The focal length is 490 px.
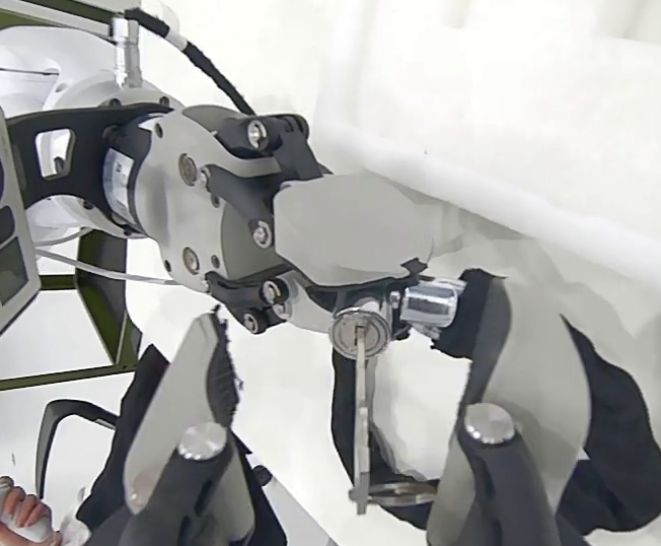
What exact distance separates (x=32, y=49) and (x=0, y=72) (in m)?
0.021

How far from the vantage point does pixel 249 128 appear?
175mm

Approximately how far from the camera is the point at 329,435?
1.159ft

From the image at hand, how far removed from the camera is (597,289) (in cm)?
21.0

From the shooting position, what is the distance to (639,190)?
0.168m

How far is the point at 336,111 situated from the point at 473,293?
15.8 centimetres

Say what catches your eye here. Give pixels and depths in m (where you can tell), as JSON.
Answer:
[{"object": "keyhole", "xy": [357, 328], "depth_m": 0.145}, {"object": "silver key", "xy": [362, 423]}]

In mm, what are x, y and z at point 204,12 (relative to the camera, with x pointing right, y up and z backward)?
(-110, 224, -442)

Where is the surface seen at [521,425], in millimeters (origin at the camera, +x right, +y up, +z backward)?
(36, -29, -88)

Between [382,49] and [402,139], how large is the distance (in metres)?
0.049

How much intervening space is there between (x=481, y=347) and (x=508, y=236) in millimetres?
156

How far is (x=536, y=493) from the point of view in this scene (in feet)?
0.229

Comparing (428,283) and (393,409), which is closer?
(428,283)

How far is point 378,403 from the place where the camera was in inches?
12.24

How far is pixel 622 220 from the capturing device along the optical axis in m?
0.171

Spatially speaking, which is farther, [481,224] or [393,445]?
[393,445]

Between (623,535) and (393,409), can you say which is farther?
(393,409)

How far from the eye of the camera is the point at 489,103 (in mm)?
212
